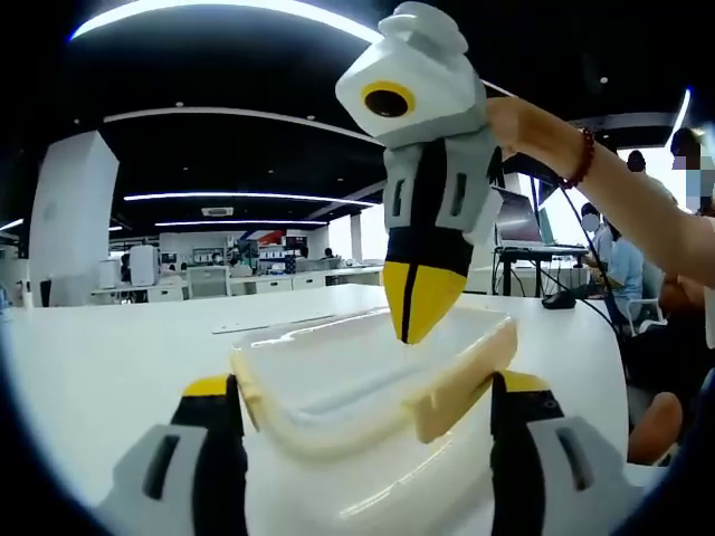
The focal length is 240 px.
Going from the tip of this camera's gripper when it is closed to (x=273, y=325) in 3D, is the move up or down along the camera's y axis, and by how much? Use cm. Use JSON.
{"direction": "down", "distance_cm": 7.7}

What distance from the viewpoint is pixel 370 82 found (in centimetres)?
9.2

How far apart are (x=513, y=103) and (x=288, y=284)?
2583mm

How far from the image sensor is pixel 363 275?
338.7 centimetres

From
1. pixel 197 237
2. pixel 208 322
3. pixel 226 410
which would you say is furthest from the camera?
pixel 197 237

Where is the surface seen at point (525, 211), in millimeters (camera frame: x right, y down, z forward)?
(705, -242, 828)

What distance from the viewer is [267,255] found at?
526.2 cm

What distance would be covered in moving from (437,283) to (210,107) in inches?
124.34

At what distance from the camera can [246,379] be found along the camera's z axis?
94 millimetres

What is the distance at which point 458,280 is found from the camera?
0.117 meters

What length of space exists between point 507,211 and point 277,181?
4632mm

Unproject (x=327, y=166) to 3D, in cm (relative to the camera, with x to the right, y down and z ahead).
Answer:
(-67.6, -190.9, 417.0)

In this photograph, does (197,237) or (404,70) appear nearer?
(404,70)

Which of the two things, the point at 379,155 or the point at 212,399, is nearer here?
the point at 212,399

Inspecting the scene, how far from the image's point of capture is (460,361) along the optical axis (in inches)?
3.90

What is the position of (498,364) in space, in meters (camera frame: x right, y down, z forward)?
(0.081, 0.058, 0.116)

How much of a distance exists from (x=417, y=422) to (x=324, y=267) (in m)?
3.882

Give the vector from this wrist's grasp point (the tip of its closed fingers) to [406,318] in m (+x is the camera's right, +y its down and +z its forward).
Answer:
(0.027, -0.021, 0.008)

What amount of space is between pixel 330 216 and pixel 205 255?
3498mm

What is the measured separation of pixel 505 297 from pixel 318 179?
15.345 ft

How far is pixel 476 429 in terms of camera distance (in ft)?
0.433

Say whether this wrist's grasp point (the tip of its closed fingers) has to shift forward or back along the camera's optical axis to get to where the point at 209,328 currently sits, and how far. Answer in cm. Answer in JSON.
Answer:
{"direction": "forward", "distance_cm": 30.8}

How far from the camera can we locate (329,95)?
7.351 feet

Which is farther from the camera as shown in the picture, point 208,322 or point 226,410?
point 208,322

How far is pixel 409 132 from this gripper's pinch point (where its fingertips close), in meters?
0.136

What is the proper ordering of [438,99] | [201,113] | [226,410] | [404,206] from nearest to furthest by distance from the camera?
[226,410] < [438,99] < [404,206] < [201,113]

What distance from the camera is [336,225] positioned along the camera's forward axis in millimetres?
5682
